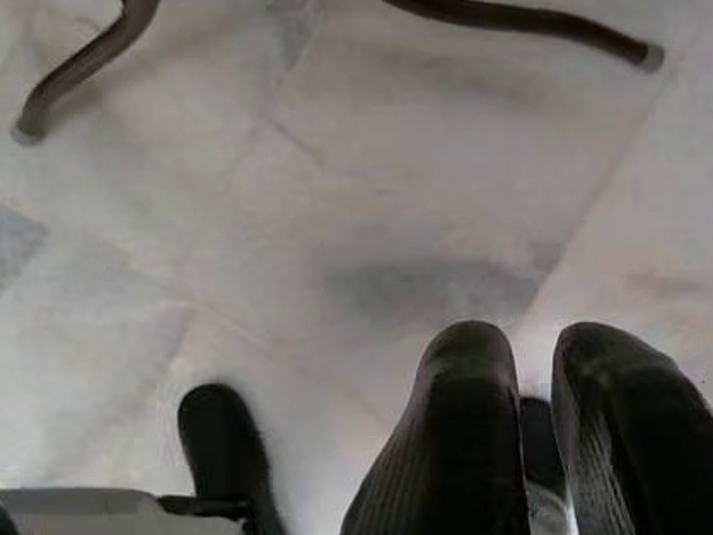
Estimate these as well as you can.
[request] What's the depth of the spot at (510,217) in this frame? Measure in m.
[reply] 0.653 m
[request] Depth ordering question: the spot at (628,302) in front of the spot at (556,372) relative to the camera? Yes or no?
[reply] no
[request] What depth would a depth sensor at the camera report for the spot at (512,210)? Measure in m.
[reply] 0.653 m
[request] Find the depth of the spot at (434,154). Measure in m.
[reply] 0.674 m
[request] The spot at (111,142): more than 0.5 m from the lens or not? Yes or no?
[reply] yes
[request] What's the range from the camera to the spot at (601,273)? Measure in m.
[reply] 0.632 m
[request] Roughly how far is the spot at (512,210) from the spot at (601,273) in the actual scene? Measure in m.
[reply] 0.104 m
